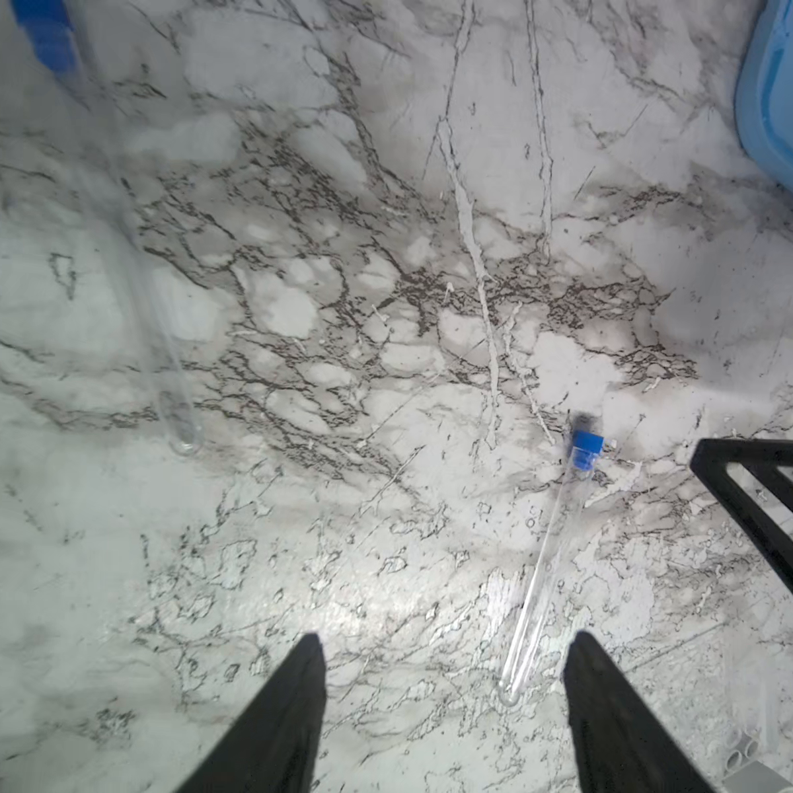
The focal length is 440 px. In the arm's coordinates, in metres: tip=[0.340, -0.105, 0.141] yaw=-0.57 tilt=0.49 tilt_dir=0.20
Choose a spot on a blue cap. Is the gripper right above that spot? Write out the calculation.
Blue cap: pixel (585, 441)
Spot straight below the gripper: (341, 479)
Offset right in the picture ≈ 0.141 m
Offset up in the picture ≈ 0.008 m
Picture right, in the arm's axes = (cos(yaw), sin(yaw)) = (cos(-0.57), sin(-0.57)) = (0.842, -0.540)
Picture up, in the arm's axes = (-sin(yaw), cos(yaw)) = (0.540, 0.842)
Move = offset right × picture right + offset up × picture up = 0.141 × (0.842, -0.540) + 0.008 × (0.540, 0.842) = (0.123, -0.069) m
Target = tip + move = (0.340, -0.105) + (0.123, -0.069) = (0.463, -0.174) m
Length of the move = √(0.123² + (-0.069)²) = 0.141 m
Lined up (within 0.02 m)? 0.141 ≥ 0.02, so no
